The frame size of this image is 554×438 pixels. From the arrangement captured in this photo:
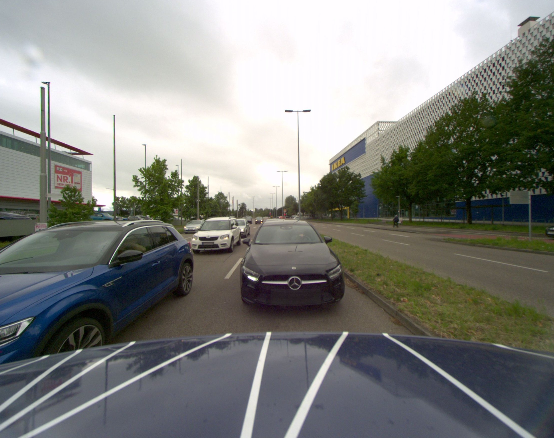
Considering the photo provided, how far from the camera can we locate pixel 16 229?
56.1ft

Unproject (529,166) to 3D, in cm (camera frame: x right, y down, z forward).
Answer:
(2065, -433, 1947)

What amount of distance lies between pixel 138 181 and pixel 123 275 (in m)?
32.8

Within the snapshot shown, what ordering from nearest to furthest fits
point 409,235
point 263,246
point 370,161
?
point 263,246
point 409,235
point 370,161

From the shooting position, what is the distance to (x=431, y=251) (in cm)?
1079

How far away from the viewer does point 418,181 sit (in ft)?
108

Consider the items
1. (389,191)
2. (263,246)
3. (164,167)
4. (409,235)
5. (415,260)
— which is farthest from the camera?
(389,191)

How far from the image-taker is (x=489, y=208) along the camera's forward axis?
40695 millimetres

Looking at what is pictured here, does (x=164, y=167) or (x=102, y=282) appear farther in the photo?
(x=164, y=167)

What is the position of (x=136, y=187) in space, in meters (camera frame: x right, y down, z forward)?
(-19.01, -4.28, 29.76)

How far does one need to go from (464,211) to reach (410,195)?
7.98m

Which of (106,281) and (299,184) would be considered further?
(299,184)

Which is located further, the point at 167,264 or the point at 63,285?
the point at 167,264

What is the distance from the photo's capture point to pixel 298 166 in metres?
23.0

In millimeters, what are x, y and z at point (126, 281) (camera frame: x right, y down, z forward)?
(-1909, 782, 2788)

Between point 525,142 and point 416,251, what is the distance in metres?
18.5

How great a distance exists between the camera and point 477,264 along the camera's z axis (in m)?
7.89

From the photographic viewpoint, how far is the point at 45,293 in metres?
2.07

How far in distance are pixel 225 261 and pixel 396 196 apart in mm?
43331

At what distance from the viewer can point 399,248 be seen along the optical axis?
38.5 feet

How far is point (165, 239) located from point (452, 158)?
3338 centimetres

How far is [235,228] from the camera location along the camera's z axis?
1094 cm

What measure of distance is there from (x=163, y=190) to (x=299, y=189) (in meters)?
19.8
